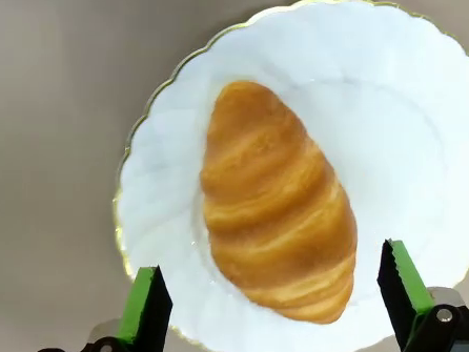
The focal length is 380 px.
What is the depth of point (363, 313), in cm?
22.7
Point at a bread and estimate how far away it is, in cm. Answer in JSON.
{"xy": [273, 202], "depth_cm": 15.0}
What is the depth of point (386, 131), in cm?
18.0
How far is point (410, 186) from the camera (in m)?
0.194
